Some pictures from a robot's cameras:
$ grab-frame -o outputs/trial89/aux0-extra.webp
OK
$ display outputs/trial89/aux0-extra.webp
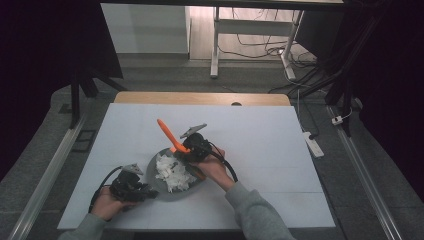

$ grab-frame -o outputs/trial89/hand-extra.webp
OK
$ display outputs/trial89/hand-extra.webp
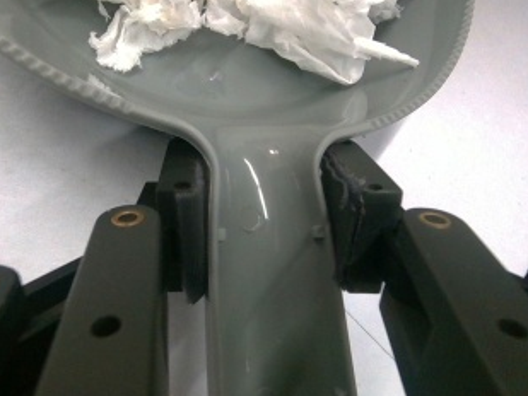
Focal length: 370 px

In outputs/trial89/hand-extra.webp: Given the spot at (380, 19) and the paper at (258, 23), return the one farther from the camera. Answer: The spot at (380, 19)
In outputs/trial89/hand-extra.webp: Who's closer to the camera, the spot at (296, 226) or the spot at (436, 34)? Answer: The spot at (296, 226)
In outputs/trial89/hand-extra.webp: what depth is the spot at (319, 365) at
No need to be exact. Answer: ~7 centimeters
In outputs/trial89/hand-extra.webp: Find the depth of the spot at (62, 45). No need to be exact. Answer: ~10 centimeters
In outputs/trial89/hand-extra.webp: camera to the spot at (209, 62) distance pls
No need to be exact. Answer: ~11 centimeters
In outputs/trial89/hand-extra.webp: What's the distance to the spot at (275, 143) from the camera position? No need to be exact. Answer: ~10 centimeters
